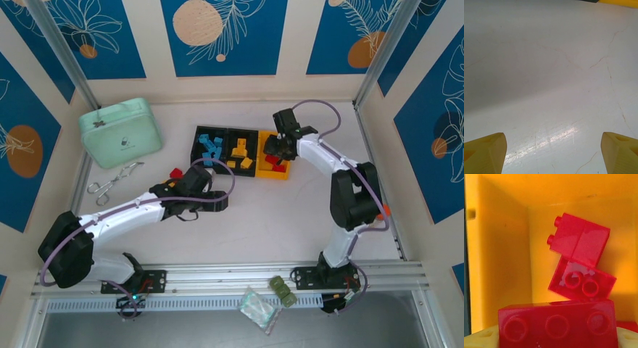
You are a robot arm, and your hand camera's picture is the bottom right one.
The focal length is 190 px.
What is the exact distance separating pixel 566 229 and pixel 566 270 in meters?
0.034

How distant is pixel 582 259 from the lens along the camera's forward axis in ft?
0.476

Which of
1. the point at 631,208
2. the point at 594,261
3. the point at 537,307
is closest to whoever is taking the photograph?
the point at 537,307

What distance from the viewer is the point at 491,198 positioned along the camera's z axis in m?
0.131

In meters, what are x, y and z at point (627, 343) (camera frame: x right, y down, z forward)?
(0.029, 0.031, 0.070)

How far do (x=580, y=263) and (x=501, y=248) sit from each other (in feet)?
0.196

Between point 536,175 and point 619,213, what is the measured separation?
0.080m

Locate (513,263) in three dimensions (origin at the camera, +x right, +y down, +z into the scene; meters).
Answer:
(-0.030, 0.002, 0.157)

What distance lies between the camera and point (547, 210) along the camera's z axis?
18.6 centimetres

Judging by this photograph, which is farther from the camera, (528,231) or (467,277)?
(528,231)

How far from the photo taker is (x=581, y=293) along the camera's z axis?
0.510 feet

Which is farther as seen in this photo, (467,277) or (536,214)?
(536,214)

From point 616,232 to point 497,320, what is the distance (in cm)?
12.0

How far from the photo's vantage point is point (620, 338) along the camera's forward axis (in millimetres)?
75

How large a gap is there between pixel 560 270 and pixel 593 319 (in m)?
0.091

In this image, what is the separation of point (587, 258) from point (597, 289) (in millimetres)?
27

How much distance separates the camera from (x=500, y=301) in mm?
136

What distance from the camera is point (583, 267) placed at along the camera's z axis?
0.155 metres

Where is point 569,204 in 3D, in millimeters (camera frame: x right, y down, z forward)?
(17, -52, 180)

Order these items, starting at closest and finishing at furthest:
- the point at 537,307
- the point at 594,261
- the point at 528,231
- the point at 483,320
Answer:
the point at 537,307, the point at 483,320, the point at 594,261, the point at 528,231

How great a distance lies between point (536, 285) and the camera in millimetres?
188

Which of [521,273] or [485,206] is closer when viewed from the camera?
[485,206]

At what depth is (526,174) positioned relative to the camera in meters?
0.126
